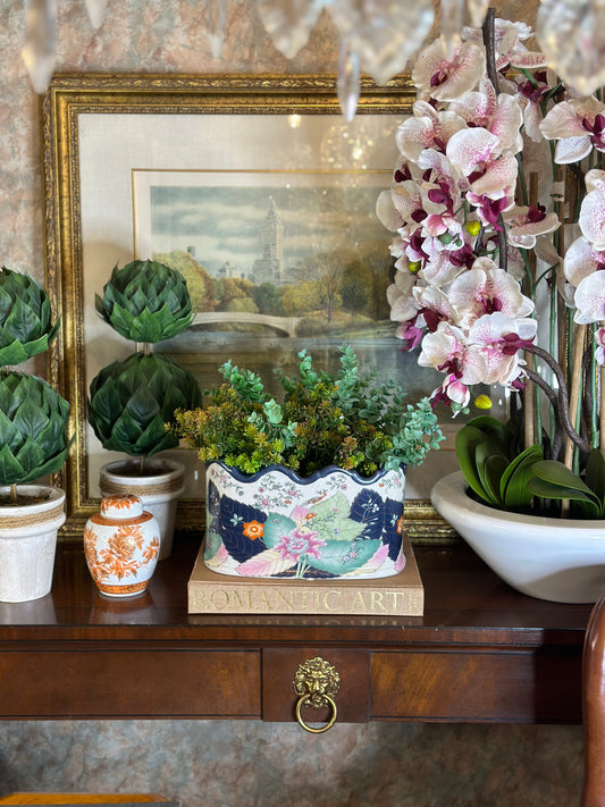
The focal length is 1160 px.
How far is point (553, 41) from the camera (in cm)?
91.4
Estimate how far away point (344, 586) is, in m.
1.45
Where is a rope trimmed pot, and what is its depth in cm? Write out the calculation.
Pixel: (149, 490)
Endpoints: (119, 460), (175, 518)
Size in the image = √((175 - 119)² + (518 - 460)²) = 81 px
Actual size ≈ 11.2 cm
Depth = focal length · actual size / size in the image = 1160 · 11.2 / 81 = 160.4 cm
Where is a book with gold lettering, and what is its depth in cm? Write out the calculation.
Pixel: (308, 593)
Endpoints: (187, 595), (423, 593)
Size in the image = √((423 - 187)² + (595 - 593)²) = 236 px
Actual size ≈ 29.5 cm
Depth = focal length · actual size / size in the image = 1160 · 29.5 / 236 = 145.0 cm
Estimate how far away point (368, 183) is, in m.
1.69
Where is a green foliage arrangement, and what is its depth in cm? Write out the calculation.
Pixel: (310, 421)
Endpoints: (176, 419), (437, 423)
Size in the image = √((437 - 176)² + (423 - 419)²) = 261 px
Actual size ≈ 33.2 cm
Depth = focal length · actual size / size in the image = 1160 · 33.2 / 261 = 147.6 cm
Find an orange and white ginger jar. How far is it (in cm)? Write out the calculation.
Pixel: (122, 546)
Endpoints: (120, 596), (123, 496)
Size in the image = √((123 - 120)² + (596 - 496)²) = 100 px
Actual size ≈ 12.9 cm
Depth = focal length · actual size / size in the image = 1160 · 12.9 / 100 = 149.6 cm
